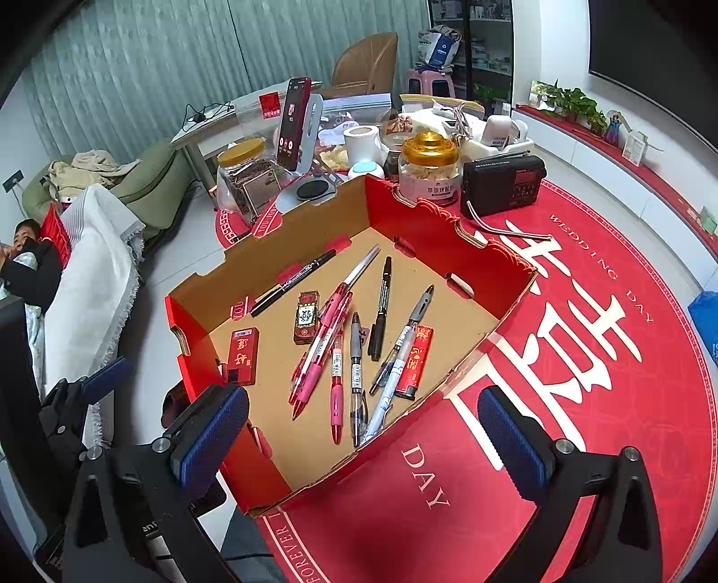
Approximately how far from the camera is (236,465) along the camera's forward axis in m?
0.160

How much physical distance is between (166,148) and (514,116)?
2399mm

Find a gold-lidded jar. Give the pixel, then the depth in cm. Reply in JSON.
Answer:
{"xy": [429, 166], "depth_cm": 36.1}

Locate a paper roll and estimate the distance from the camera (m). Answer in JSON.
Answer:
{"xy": [361, 144], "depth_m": 0.415}

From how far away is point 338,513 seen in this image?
0.192 metres

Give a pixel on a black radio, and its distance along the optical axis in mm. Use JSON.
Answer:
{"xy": [503, 180], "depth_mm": 340}

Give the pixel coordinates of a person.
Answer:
(27, 265)

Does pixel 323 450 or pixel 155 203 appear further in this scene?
pixel 155 203

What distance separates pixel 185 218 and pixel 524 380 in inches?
74.16

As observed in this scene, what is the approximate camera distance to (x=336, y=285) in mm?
339

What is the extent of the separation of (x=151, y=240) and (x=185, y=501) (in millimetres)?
1771

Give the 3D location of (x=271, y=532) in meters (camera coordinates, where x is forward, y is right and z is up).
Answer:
(0.183, -0.083, -0.209)

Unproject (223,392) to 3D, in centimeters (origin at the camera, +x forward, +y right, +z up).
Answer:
(9.5, -5.4, -3.4)

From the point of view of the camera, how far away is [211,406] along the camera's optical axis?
0.281 ft

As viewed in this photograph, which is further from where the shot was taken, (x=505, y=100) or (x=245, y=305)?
(x=505, y=100)

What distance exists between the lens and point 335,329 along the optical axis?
28.3 centimetres

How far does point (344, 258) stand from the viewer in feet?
1.201

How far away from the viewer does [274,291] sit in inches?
13.27

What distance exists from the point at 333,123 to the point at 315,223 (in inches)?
11.81

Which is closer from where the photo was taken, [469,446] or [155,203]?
[469,446]

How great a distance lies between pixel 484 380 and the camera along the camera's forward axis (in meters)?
0.246
